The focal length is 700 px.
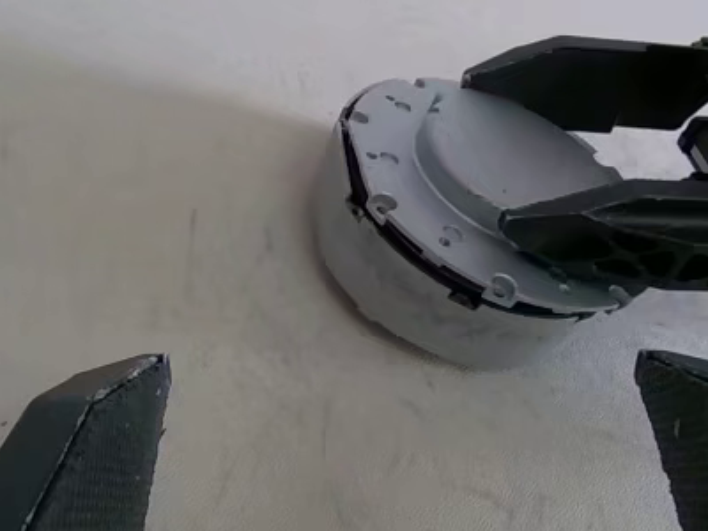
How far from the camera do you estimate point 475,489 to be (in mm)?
163

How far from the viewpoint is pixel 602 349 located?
211 mm

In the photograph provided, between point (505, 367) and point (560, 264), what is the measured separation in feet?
0.112

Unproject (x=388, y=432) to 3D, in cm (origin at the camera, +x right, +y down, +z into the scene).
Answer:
(0.8, 4.0, 16.5)

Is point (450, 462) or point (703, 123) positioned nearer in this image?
point (450, 462)

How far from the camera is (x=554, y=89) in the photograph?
8.18 inches

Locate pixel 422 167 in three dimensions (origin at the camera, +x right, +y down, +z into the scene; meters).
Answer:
(0.018, -0.026, 0.190)

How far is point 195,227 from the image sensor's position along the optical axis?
0.614 ft

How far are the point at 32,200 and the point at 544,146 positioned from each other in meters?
0.139

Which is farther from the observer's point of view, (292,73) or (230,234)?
(292,73)

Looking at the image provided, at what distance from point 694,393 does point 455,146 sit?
11.1cm

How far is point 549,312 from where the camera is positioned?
0.173m

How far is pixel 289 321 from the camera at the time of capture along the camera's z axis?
17.7 cm

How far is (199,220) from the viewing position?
0.620 feet

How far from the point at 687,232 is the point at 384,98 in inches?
3.68

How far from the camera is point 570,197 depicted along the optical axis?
0.553ft

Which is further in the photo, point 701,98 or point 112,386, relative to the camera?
point 701,98

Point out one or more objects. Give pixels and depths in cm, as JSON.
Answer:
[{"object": "motor housing", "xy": [423, 310], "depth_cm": 17.9}]
